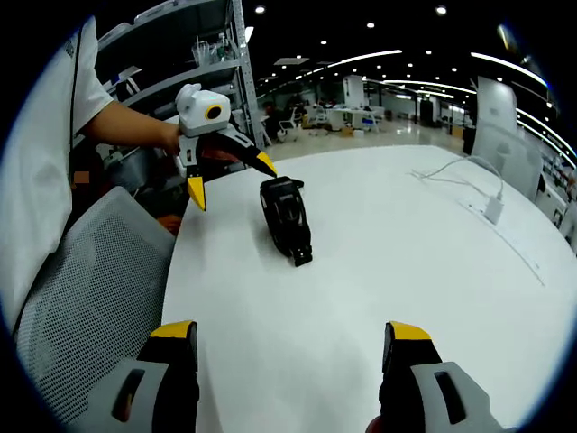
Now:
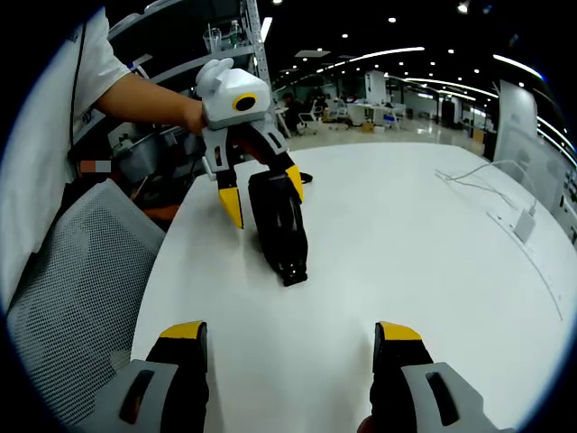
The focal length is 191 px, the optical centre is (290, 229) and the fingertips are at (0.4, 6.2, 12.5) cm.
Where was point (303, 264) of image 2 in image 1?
[308, 248]
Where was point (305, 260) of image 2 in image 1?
[309, 245]
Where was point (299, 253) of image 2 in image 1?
[305, 240]
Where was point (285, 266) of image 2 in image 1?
[294, 250]
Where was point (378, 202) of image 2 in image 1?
[360, 200]
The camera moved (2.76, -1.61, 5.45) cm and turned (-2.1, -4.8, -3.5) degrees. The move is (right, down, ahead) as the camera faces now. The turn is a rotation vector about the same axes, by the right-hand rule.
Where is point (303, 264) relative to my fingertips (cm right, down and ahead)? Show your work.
Match in image 1: (308, 248)
Lens distortion: small
Without the rotation = (308, 248) rotated by (2.1, 4.8, 3.5) degrees = (323, 243)
Parallax in y = 243 - 264 = -21 px
Pixels from centre = 243 - 229 = 14 px
Depth = (focal length * move down - pixels from centre * move ahead) / parallax = (191 * (-1.61) - 14 * 5.45) / (-21) = (-307.51 - 76.3) / (-21) = -383.81 / (-21) = 18.3 cm
Right of the camera = (x - centre x) * depth / focal length = (303 - 290) * 18.3 / 191 = 1.2 cm
Down from the camera = (y - centre y) * depth / focal length = (264 - 229) * 18.3 / 191 = 3.4 cm
From the fingertips = (right, down, depth) - fingertips = (1.2, 3.4, 18.3) - (0.4, 6.2, 12.5) = (0.8, -2.8, 5.8) cm
If I closed now, would that point be between the fingertips? no
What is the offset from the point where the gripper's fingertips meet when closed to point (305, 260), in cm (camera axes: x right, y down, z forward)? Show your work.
Match in image 1: (309, 245)
Lens distortion: small
Without the rotation = (309, 245) rotated by (2.1, 4.8, 3.5) degrees = (324, 240)
Parallax in y = 240 - 260 = -20 px
Pixels from centre = 240 - 229 = 11 px
Depth = (focal length * move down - pixels from centre * move ahead) / parallax = (191 * (-1.61) - 11 * 5.45) / (-20) = (-307.51 - 59.95) / (-20) = -367.46 / (-20) = 18.4 cm
Right of the camera = (x - centre x) * depth / focal length = (305 - 290) * 18.4 / 191 = 1.4 cm
Down from the camera = (y - centre y) * depth / focal length = (260 - 229) * 18.4 / 191 = 3.0 cm
From the fingertips = (right, down, depth) - fingertips = (1.4, 3.0, 18.4) - (0.4, 6.2, 12.5) = (1.0, -3.2, 5.9) cm
If I closed now, would that point be between the fingertips? no
